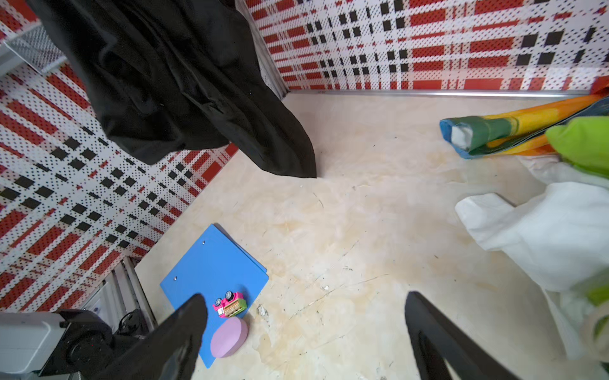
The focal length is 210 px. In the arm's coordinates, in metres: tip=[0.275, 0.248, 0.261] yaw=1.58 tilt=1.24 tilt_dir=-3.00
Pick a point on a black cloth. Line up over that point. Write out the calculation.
Black cloth: at (163, 61)
Where the gripper would land: (382, 363)
Error right in the image: about -0.153 m
Error up in the image: about 0.251 m
Image right, in the arm's axes = (cos(yaw), sin(yaw)) = (cos(1.58), sin(1.58)) = (-0.009, 1.000)
Image up, in the arm's axes = (-sin(yaw), cos(yaw)) = (-1.000, -0.009)
Move = error right * image right + error up * image up = -0.153 * (-0.009, 1.000) + 0.251 * (-1.000, -0.009) = (-0.250, -0.155) m
New position = tip + move = (0.275, 0.248) + (-0.250, -0.155) = (0.025, 0.093) m
Length of the move = sqrt((-0.250)^2 + (-0.155)^2) = 0.294 m
Lined up before the move (within 0.02 m)? 0.294 >= 0.02, so no
